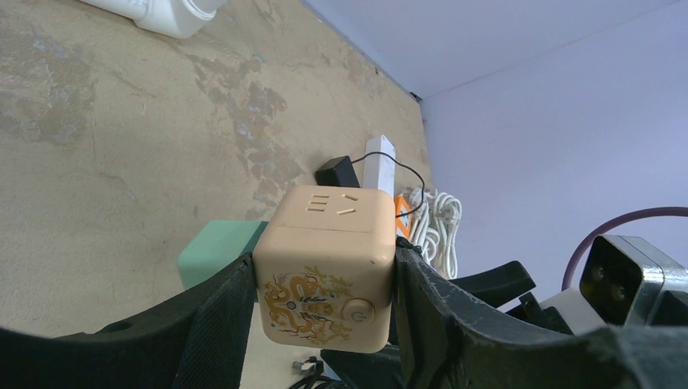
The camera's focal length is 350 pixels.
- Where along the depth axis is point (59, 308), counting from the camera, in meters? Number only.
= 0.209
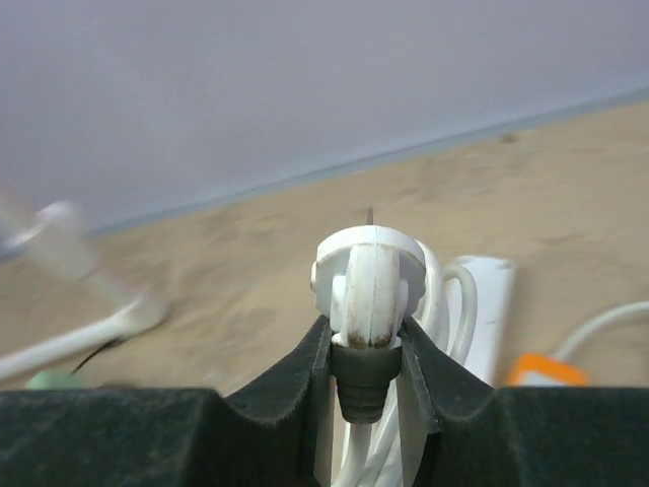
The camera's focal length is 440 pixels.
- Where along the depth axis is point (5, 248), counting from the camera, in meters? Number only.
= 0.763
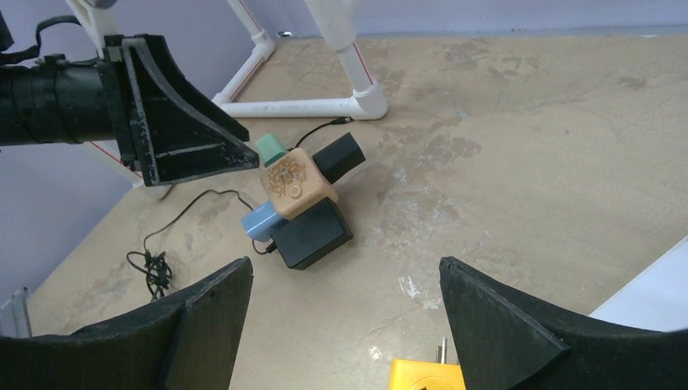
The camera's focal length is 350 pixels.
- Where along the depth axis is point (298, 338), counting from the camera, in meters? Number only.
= 0.335
